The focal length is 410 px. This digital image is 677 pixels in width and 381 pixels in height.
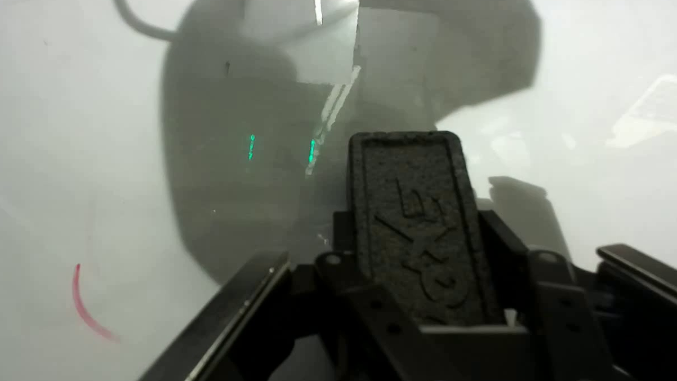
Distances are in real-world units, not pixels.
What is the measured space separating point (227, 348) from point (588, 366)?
0.069 meters

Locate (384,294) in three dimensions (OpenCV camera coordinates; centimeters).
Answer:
(1.1, 2.5, 9.8)

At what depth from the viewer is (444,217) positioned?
0.160 meters

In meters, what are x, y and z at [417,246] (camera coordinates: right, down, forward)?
(0.029, 0.021, 0.151)

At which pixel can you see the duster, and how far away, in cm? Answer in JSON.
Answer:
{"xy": [416, 207], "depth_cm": 16.3}

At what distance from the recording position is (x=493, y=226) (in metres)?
0.149

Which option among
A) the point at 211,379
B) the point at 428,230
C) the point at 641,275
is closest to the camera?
the point at 211,379

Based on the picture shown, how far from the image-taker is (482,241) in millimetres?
158

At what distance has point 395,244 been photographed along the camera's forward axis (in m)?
0.153

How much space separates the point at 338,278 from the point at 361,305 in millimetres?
18

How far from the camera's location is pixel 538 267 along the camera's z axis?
0.118 meters

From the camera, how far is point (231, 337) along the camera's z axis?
0.293ft

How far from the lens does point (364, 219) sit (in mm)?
158

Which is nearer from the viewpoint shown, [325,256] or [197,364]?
[197,364]

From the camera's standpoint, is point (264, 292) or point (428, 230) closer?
point (264, 292)

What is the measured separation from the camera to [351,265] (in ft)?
0.389

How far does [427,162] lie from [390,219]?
35 millimetres

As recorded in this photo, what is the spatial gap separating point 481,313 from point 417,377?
0.243ft
